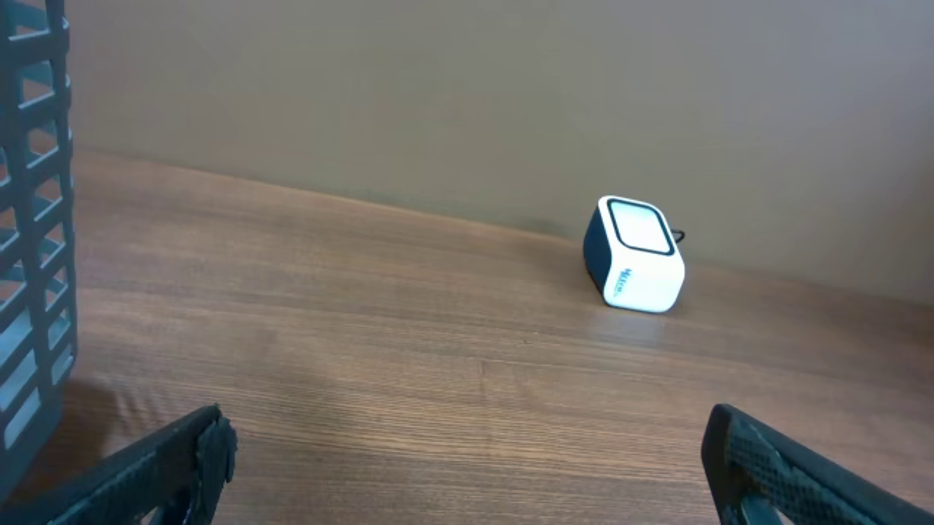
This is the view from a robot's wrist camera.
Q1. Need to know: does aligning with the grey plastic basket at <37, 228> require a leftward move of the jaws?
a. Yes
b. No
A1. a

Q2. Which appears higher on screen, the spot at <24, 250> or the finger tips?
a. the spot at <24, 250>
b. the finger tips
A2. a

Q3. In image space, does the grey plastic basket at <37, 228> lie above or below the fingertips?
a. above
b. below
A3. a

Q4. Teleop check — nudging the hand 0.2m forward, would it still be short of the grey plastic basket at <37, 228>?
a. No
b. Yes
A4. a

